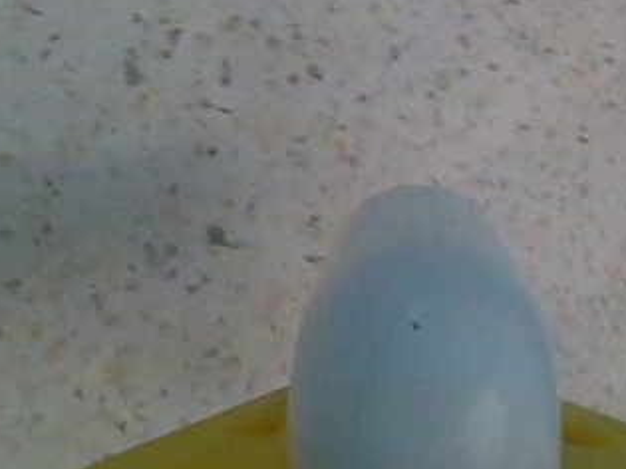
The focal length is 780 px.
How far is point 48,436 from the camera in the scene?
128mm

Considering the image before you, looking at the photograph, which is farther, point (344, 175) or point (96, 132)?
point (344, 175)

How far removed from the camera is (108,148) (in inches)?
4.96

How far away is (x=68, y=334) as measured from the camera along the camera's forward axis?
0.127 m

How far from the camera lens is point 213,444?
2.99 inches

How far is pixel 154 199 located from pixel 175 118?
14mm

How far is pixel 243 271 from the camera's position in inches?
5.57

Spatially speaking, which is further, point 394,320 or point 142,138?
point 142,138

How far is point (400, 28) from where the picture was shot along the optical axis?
0.152 metres

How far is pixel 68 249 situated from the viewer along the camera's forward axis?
0.125 meters

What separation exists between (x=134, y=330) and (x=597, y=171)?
12.0 cm

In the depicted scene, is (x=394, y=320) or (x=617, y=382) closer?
(x=394, y=320)

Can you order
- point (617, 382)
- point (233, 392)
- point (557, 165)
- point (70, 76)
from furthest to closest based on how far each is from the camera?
point (617, 382) → point (557, 165) → point (233, 392) → point (70, 76)

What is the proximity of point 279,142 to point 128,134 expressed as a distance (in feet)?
0.089

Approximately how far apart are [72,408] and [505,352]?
0.294 ft

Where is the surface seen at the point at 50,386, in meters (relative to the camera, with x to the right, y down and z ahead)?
(-0.040, 0.023, 0.127)

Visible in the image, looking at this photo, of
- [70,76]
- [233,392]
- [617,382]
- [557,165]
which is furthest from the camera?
[617,382]

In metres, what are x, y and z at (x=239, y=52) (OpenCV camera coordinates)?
(-0.013, -0.032, 0.135)

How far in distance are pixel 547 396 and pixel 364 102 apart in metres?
0.097

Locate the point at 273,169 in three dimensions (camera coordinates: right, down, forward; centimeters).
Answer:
(-0.7, -1.2, 14.2)

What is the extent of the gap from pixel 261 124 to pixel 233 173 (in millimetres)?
10

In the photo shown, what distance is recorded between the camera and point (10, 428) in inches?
4.93

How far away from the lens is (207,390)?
0.462 feet
